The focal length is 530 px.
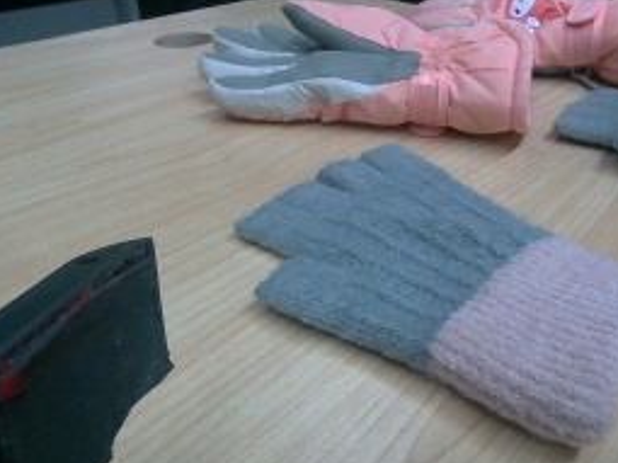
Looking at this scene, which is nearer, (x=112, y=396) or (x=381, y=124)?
(x=112, y=396)

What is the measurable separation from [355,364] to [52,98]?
0.984 feet

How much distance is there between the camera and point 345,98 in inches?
11.33

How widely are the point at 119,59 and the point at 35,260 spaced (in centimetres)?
26.3

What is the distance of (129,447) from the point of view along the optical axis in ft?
0.476

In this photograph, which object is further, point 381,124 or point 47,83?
point 47,83

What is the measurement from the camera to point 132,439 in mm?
147

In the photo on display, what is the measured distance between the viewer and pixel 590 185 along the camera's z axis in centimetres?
24.5

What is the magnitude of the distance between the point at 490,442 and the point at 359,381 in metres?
0.041

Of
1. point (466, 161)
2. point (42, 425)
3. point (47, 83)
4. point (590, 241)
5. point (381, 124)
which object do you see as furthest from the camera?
point (47, 83)

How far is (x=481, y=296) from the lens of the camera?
16.1 cm

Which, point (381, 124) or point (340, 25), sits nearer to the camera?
point (381, 124)

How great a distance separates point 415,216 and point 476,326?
0.216 ft

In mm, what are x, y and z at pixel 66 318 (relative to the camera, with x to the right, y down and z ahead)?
(-31, 11, 70)

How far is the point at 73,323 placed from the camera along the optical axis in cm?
7.1

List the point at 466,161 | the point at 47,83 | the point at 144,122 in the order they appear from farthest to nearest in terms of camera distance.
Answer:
the point at 47,83, the point at 144,122, the point at 466,161

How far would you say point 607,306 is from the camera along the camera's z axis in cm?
14.6

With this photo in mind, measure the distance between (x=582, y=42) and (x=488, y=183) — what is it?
16.7 centimetres

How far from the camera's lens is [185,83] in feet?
1.245

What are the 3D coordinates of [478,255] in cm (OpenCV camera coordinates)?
(6.0, 0.9, 18.1)

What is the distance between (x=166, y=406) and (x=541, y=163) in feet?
0.708

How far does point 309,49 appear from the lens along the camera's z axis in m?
0.337

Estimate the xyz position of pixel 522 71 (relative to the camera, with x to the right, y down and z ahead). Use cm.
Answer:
(11.1, -8.3, 26.3)
